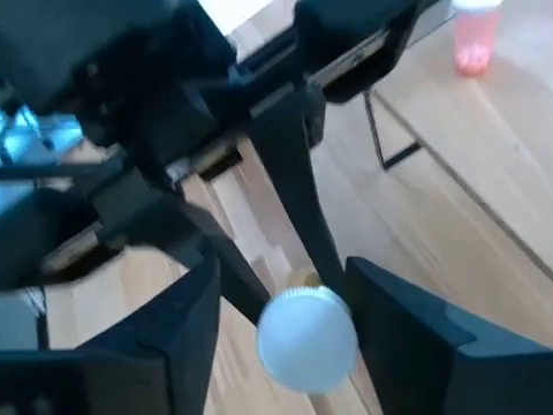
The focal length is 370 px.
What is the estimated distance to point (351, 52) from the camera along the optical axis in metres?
0.138

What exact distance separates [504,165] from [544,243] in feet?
0.176

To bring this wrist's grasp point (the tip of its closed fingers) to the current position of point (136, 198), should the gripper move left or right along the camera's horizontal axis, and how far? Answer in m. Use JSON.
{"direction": "left", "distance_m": 0.055}

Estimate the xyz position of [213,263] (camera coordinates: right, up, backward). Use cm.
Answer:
(-1.7, -1.5, -9.9)

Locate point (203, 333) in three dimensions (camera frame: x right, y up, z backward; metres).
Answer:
(-0.016, -0.027, -0.079)

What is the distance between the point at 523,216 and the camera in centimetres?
22.7

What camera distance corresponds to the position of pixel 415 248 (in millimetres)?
386

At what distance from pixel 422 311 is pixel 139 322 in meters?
0.053

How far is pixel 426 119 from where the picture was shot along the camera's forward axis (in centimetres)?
27.4

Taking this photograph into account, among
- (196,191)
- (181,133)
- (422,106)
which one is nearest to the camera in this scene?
(181,133)

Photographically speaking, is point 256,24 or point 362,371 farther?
point 256,24

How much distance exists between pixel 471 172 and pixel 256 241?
0.865 ft

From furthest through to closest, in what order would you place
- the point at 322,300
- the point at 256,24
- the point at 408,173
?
the point at 256,24, the point at 408,173, the point at 322,300

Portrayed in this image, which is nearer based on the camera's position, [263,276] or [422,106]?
[422,106]

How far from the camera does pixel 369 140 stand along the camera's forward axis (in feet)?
1.497

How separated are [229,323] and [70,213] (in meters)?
0.319

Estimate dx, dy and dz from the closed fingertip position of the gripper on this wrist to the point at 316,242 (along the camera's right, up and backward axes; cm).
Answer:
(1.1, 0.5, -3.5)

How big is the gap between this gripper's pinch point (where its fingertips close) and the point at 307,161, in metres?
0.047

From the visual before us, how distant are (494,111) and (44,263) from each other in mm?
278

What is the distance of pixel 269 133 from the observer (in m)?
0.137

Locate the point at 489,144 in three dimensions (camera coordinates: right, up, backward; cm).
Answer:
(13.8, 4.1, -25.1)

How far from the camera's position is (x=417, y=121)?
0.276 meters

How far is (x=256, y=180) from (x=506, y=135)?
299 millimetres

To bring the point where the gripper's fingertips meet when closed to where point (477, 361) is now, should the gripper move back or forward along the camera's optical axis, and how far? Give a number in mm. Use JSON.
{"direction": "back", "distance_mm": 54}

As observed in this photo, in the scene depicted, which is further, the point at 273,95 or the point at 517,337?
the point at 273,95

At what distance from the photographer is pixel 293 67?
14.3 centimetres

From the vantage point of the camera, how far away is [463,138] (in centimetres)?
25.9
